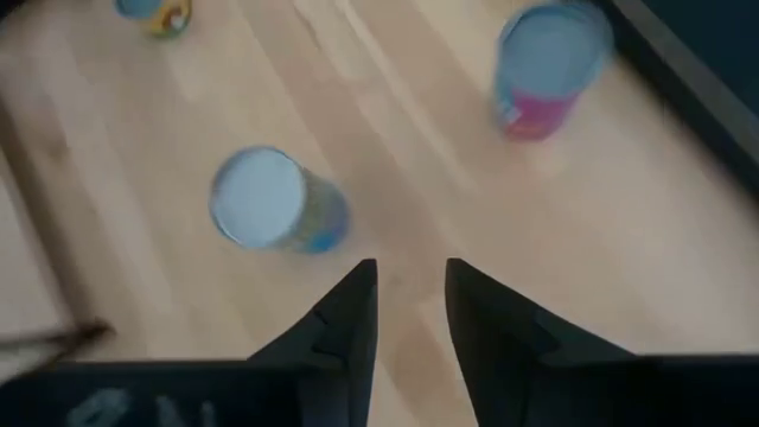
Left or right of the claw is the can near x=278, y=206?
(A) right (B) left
B
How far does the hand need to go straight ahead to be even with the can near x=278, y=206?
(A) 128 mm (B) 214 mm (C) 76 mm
A
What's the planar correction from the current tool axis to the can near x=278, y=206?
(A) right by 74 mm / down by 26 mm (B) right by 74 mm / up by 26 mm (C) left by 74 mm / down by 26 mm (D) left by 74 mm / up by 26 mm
C
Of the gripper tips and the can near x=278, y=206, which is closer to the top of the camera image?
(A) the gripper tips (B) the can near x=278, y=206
B
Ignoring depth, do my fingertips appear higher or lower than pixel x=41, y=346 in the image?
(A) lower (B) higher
B
